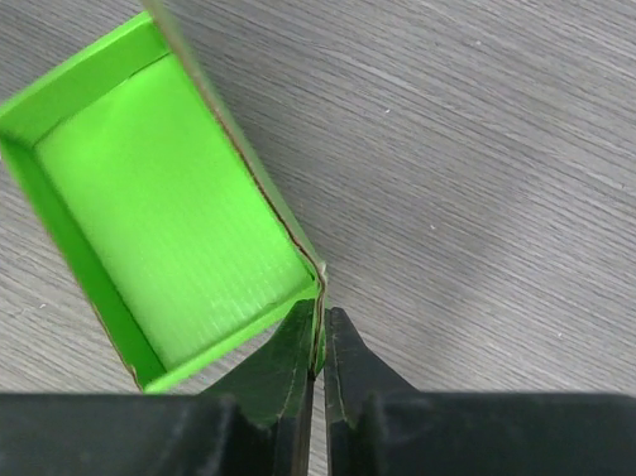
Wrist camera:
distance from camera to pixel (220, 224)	21cm
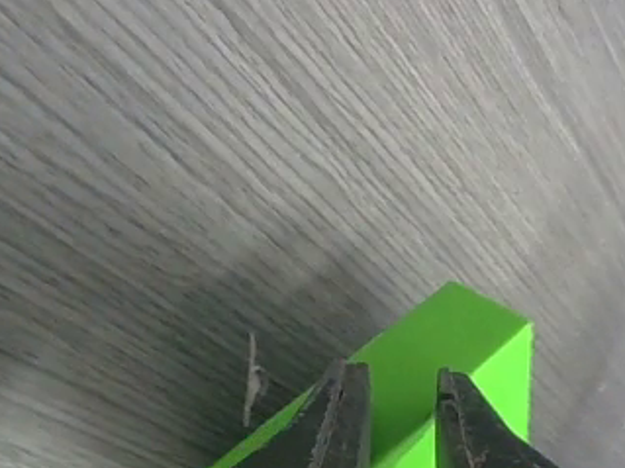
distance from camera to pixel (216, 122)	17cm
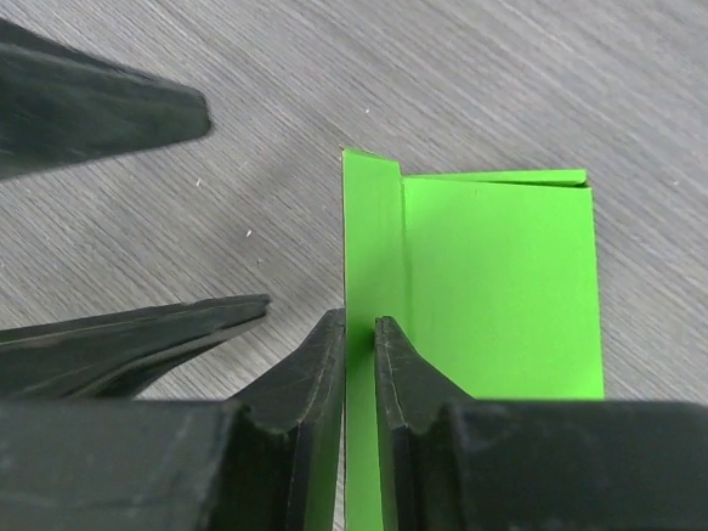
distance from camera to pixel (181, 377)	22cm
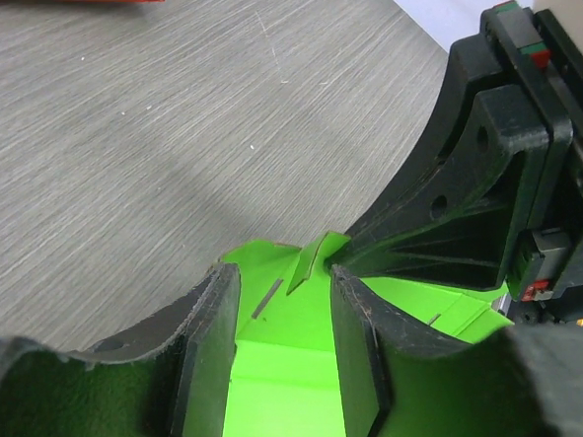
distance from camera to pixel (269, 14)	43cm
